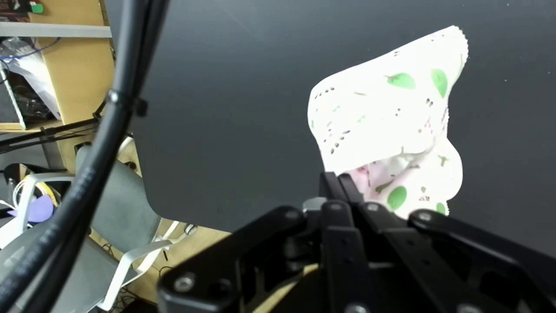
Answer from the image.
What's the as-the-crow-flies distance from the worktop near 226,131 to the surface at 194,115? 81 mm.
What's the as-the-crow-flies distance from the surface at 8,26 to the surface at 265,67? 1104 mm.
What's the as-the-crow-flies distance from the surface at 14,24 to the surface at 127,271? 995 mm.
